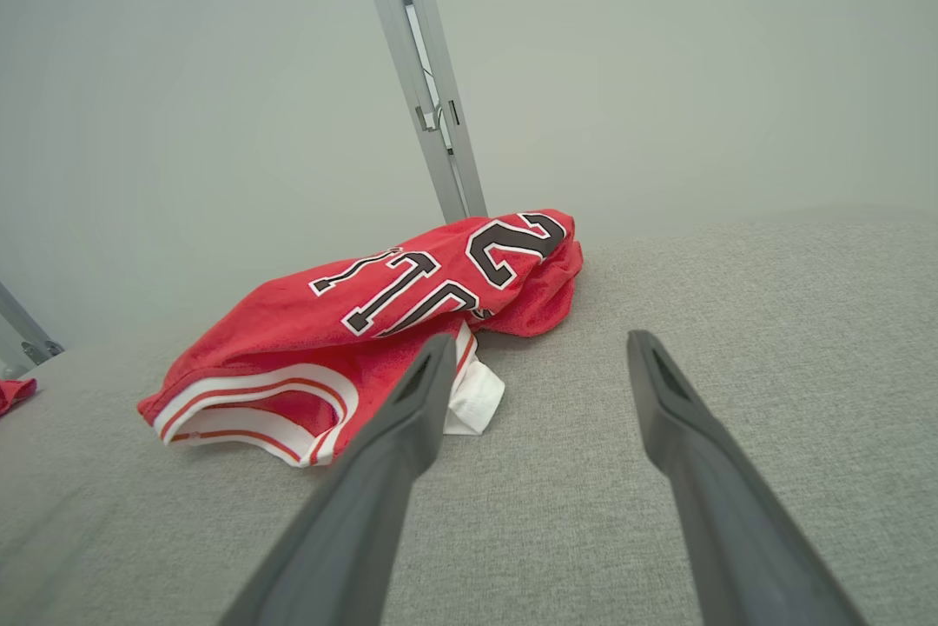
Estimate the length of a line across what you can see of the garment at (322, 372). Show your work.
Actual span ≈ 28.1 cm
Endpoints: (154, 427), (572, 293)
Apparent span = √((572 − 154)² + (427 − 293)²) = 439 px
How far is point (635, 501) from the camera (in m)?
0.201
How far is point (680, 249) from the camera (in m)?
0.404
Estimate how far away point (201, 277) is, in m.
0.816
